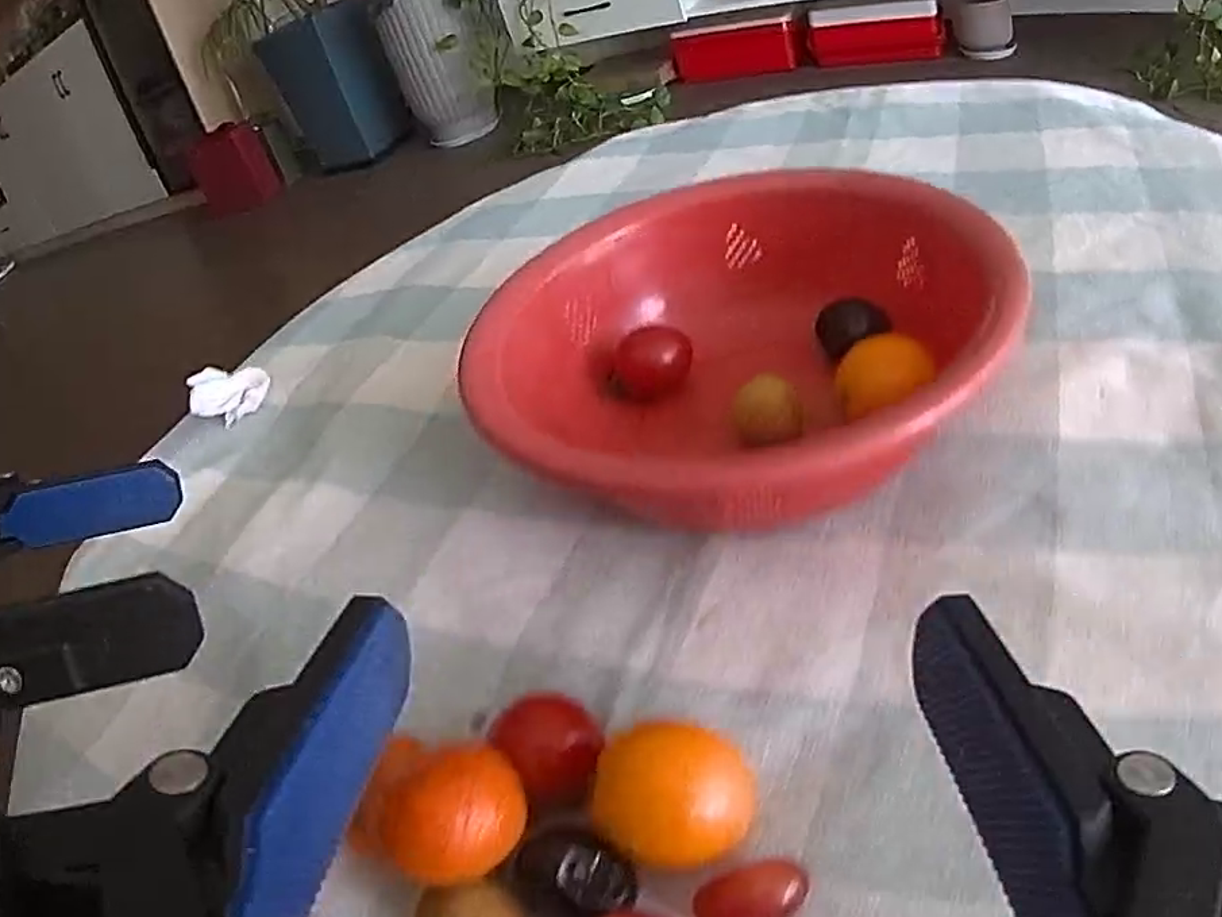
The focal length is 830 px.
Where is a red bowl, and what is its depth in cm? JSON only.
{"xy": [725, 261], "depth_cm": 36.2}
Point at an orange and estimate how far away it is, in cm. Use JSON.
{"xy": [673, 797], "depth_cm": 17.2}
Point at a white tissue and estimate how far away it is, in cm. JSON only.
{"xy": [223, 395], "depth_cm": 41.4}
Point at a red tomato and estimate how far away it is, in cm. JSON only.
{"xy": [554, 742], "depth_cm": 19.7}
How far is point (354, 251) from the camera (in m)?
2.016
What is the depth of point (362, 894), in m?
0.194
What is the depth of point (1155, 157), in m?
0.391
